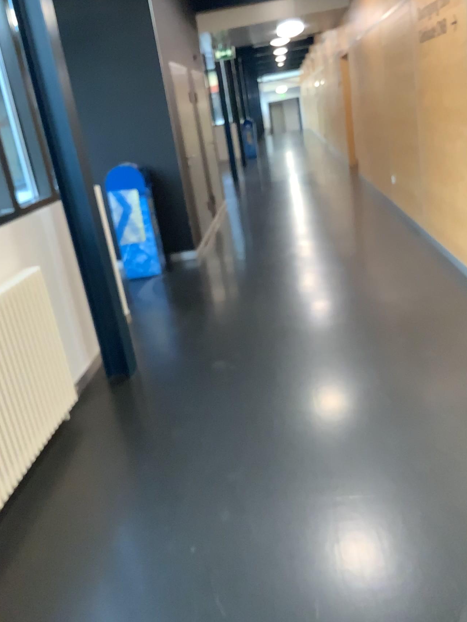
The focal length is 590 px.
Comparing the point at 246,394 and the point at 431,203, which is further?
the point at 431,203

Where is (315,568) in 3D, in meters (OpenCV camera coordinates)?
(0.26, 0.82, 1.88)

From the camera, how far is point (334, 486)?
88.8 inches

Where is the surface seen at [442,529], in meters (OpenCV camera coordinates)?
(0.69, 0.72, 1.96)

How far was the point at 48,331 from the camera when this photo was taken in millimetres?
2879

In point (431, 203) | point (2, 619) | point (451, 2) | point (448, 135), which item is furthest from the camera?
point (431, 203)

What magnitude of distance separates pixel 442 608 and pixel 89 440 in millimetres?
1795

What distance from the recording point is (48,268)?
322 centimetres

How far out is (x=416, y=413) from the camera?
2.65 meters

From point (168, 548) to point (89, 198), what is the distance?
2.01 meters

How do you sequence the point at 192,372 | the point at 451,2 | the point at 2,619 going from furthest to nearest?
the point at 451,2, the point at 192,372, the point at 2,619

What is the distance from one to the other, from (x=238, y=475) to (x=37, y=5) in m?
2.56

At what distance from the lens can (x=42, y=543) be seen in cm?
219

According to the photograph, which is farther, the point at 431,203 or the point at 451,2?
the point at 431,203

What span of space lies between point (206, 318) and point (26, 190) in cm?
157

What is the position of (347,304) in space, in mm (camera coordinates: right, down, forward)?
(807, -47, 4161)

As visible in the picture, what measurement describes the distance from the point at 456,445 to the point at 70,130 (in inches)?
95.9

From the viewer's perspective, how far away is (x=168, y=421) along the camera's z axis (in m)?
2.97

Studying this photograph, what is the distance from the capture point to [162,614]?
180cm

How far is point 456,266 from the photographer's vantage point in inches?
179

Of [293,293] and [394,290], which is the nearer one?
[394,290]

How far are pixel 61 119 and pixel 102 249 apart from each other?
29.0 inches

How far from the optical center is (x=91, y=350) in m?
3.62
